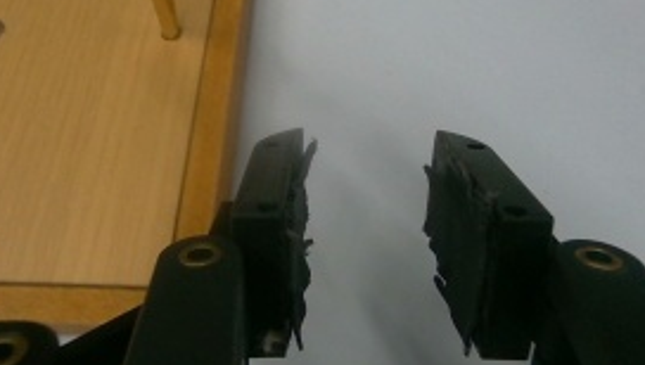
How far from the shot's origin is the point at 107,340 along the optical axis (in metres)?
0.067

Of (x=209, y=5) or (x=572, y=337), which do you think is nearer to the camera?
(x=572, y=337)

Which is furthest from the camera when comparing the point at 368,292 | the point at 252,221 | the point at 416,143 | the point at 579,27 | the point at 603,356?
the point at 579,27

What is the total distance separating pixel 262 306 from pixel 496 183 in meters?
0.041

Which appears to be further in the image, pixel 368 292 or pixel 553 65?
pixel 553 65

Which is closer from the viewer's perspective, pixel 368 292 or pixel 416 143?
pixel 368 292

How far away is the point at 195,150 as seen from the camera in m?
0.138

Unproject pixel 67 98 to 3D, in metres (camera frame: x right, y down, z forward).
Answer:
(-0.073, -0.024, 0.145)

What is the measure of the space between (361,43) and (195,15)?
0.058 m

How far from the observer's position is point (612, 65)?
0.579 ft

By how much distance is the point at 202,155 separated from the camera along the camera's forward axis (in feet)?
0.449

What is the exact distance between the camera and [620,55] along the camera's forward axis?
0.586 ft

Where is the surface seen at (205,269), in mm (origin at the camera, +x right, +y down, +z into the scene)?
(-16, 12, 71)

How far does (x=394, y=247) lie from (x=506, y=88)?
2.71 inches

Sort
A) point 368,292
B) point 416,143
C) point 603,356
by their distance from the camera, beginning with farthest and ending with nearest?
point 416,143, point 368,292, point 603,356

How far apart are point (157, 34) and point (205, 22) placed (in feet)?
0.049

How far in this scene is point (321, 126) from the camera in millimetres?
165

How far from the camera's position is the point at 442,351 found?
0.137 meters

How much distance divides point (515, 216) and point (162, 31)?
0.394ft

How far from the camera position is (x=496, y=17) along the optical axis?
0.186 metres

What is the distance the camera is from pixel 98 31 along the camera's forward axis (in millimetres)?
156

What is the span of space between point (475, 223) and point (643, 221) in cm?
10.1

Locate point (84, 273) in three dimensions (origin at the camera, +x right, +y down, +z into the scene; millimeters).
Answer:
(-57, 22, 123)
